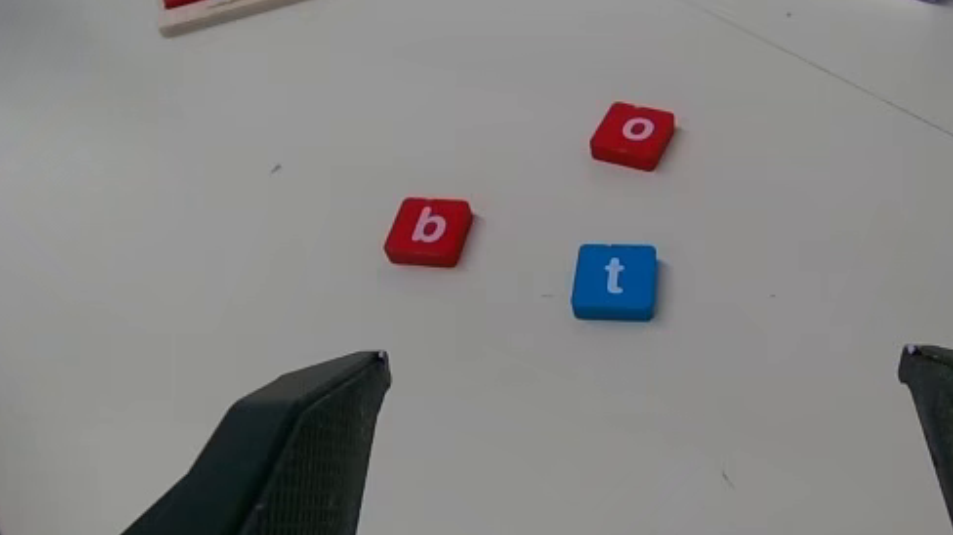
<question>The red block at (x=430, y=229) doesn't move. Which way, right or left, does the blue block at (x=616, y=274) need to travel in the image to reach it?</question>
<answer>left</answer>
<question>Is the blue block at (x=616, y=274) too wide to be grasped by fingers that can open only to 0.051 meters?</question>
<answer>no</answer>
<question>Is the red block at (x=430, y=229) narrow enough to fit between fingers with a 0.014 meters opening?</question>
<answer>no</answer>
